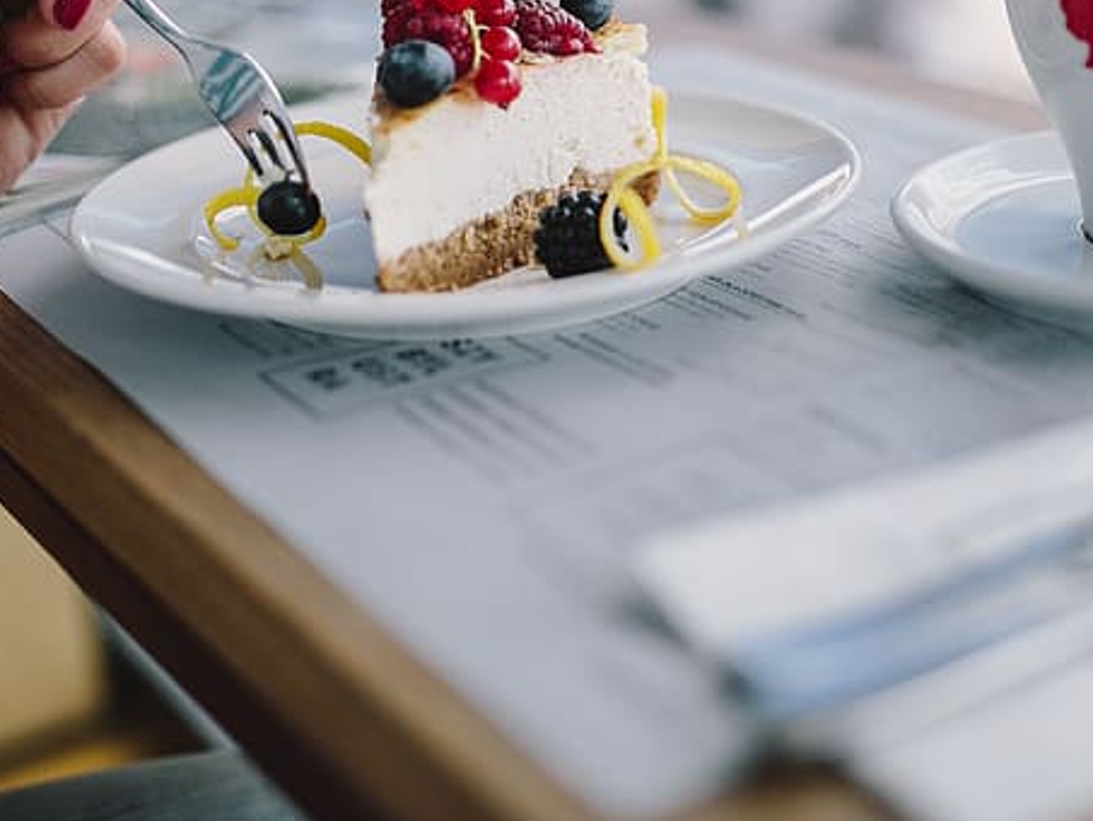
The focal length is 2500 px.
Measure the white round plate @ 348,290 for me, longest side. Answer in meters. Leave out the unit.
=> 0.184
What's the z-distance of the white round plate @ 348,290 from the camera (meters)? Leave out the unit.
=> 0.578
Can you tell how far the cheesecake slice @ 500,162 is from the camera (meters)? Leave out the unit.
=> 0.618
